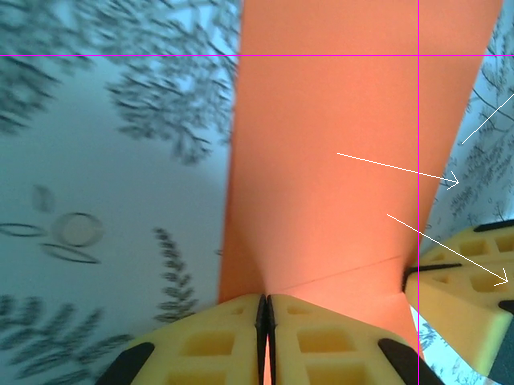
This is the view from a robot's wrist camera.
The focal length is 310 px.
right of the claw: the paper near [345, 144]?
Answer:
yes
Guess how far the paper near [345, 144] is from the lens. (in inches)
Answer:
approximately 3.7 inches
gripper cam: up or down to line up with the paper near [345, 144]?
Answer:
up
